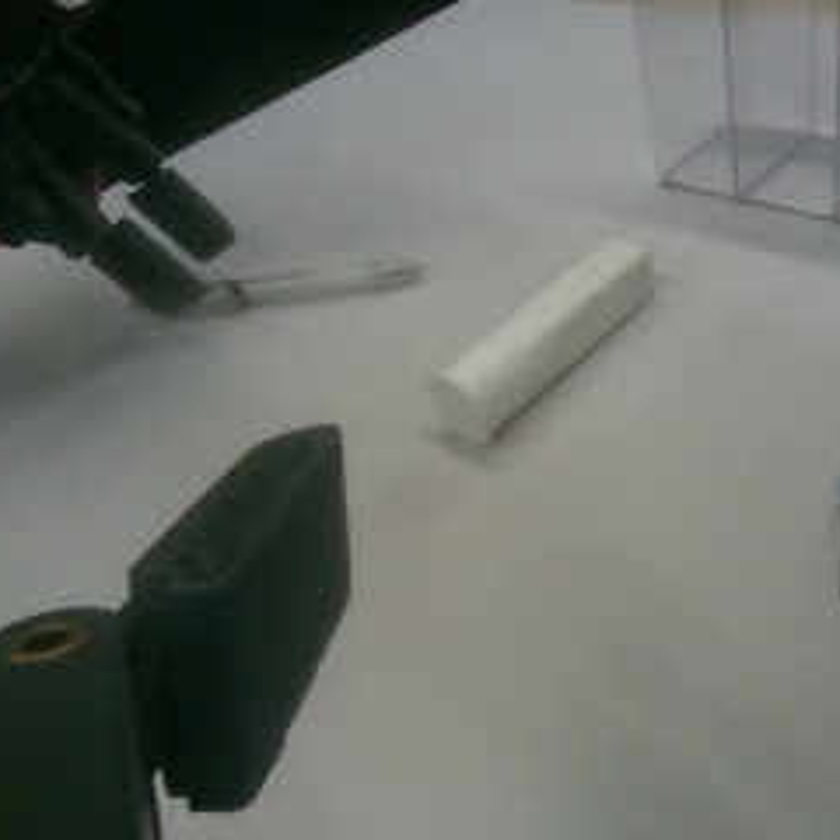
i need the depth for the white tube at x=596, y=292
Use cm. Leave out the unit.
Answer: 25.1
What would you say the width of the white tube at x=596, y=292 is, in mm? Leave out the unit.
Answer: 25
